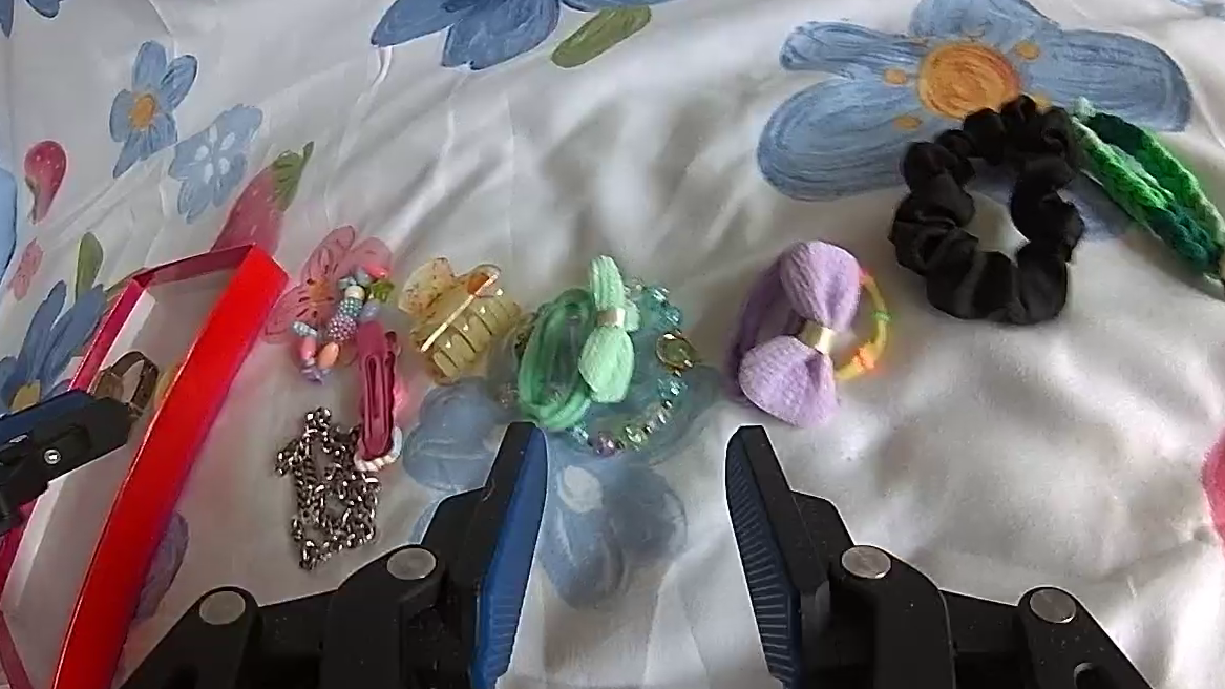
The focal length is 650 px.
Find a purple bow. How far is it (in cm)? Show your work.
Pixel: (786, 376)
Endpoints: (774, 416), (813, 242)
Apparent size = √((813 − 774)² + (416 − 242)²) = 178 px
Physical size ≈ 4.8 cm
Depth = focal length × physical size / apparent size = 650 × 4.8 / 178 = 17.5 cm
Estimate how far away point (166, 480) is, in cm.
23.4
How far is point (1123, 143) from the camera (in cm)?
17.5
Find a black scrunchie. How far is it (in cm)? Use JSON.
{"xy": [968, 280], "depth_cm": 15.8}
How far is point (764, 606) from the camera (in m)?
0.083
